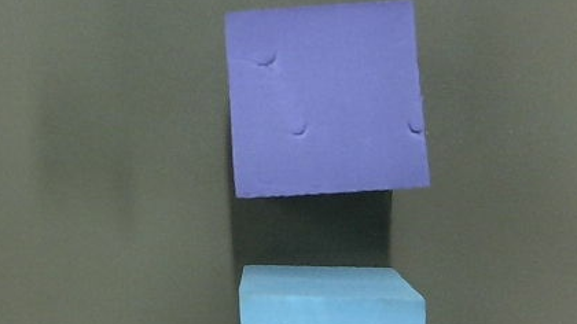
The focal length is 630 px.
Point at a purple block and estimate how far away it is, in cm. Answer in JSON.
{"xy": [326, 102], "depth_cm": 20.3}
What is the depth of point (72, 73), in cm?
27.1
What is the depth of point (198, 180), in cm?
26.4
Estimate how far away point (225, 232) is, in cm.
26.2
